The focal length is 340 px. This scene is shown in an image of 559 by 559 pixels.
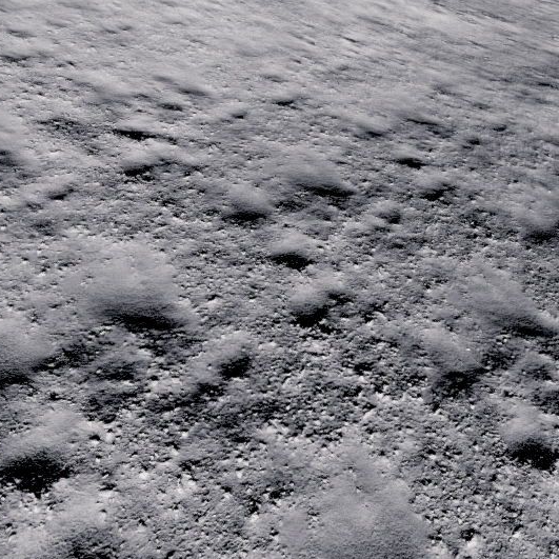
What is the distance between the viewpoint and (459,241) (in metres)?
6.36

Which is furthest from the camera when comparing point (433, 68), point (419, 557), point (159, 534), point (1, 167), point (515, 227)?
point (433, 68)

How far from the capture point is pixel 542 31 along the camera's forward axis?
14158 millimetres

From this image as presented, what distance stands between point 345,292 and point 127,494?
378cm

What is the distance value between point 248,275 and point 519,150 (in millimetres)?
8003

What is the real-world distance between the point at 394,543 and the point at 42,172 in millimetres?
7273

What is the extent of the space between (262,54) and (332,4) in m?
4.91

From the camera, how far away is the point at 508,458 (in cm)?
423

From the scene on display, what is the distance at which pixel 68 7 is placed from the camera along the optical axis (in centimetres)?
849

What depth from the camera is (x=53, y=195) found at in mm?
5449

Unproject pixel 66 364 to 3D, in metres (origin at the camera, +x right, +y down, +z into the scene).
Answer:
(-2.56, 1.03, 3.99)

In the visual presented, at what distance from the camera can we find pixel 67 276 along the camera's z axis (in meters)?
4.66

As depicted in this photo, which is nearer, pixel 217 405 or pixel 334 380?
pixel 217 405

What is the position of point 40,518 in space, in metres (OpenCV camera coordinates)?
(-2.30, 2.30, 3.16)

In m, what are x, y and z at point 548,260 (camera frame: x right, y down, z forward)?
(5.06, -0.35, 6.44)

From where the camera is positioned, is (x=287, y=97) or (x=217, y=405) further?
(x=287, y=97)

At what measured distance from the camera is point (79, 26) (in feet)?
26.8

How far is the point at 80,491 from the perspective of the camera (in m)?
3.33

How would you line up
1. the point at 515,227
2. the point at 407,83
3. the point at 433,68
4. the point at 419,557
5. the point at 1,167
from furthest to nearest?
the point at 433,68, the point at 407,83, the point at 515,227, the point at 1,167, the point at 419,557

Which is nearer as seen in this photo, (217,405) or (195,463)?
(195,463)

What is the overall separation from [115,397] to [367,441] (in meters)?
3.05

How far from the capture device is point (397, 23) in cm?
1210

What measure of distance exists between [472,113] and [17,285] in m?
11.1
